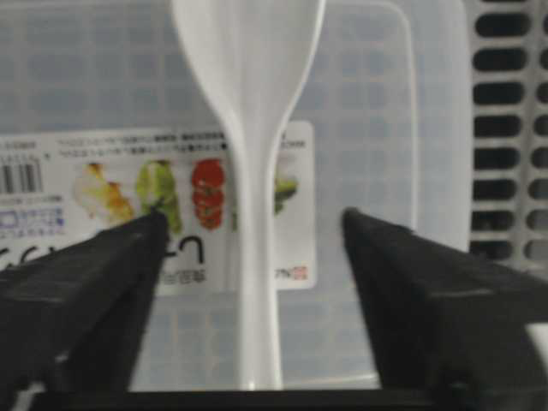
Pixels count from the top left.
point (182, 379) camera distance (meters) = 0.183
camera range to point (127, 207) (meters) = 0.167
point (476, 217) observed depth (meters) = 0.174
